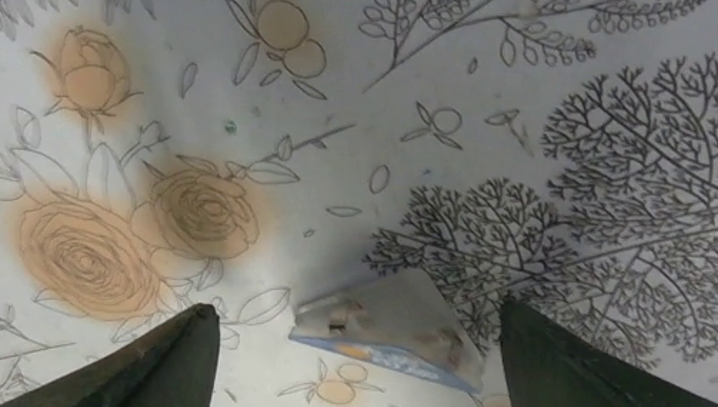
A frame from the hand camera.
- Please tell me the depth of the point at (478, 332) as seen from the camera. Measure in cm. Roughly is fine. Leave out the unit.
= 16
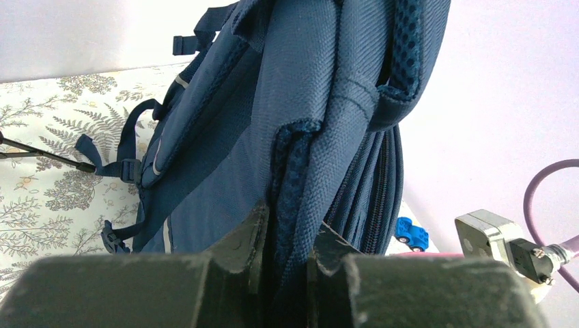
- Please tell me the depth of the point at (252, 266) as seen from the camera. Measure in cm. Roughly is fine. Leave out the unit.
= 7
